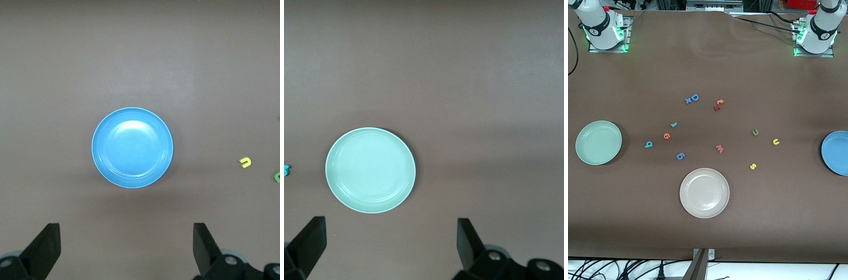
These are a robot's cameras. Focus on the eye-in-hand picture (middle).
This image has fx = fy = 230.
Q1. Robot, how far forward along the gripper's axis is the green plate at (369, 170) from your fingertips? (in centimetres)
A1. Roughly 34.9 cm

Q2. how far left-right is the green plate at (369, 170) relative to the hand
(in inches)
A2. Left by 2.9 in

